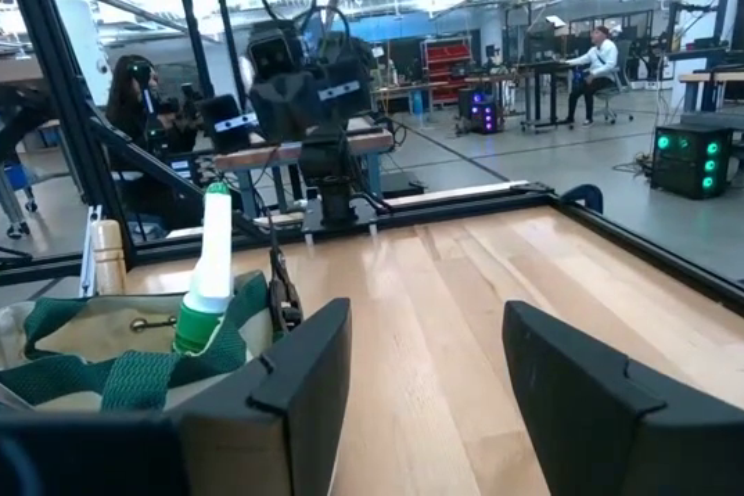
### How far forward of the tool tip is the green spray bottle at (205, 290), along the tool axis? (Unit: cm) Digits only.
10.6

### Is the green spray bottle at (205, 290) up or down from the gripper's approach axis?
down

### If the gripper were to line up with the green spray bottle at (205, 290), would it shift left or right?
left

